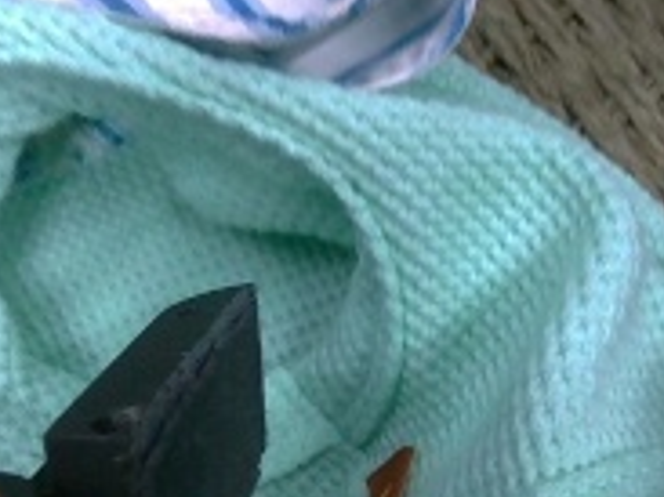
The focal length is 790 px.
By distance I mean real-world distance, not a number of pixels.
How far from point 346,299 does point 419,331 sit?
1.5 cm

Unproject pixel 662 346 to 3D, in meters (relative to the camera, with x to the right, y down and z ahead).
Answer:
(0.044, 0.013, 0.100)

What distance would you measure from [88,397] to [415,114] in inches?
2.06

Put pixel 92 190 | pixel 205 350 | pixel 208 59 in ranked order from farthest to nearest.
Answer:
pixel 92 190
pixel 208 59
pixel 205 350

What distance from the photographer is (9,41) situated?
4.18 inches

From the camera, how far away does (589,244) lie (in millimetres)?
97

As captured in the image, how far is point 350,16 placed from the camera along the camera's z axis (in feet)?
0.330

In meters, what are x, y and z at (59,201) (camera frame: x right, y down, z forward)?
(-0.041, -0.007, 0.129)

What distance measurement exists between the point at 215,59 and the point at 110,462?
0.181 ft

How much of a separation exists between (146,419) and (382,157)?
46mm

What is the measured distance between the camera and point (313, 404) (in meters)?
0.116

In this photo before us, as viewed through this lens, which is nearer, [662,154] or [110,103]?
[110,103]

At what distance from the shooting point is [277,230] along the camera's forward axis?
101 mm

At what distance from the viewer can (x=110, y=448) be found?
68 mm

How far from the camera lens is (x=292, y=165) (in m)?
0.105

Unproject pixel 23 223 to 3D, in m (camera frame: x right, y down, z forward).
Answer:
(-0.046, -0.004, 0.129)

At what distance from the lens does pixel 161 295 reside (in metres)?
0.112

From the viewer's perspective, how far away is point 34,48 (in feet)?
0.346

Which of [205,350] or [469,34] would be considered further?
[469,34]

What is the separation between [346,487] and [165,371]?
4.8 centimetres

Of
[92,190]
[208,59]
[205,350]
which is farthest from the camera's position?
[92,190]

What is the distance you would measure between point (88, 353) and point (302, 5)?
54 millimetres

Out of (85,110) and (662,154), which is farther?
(662,154)
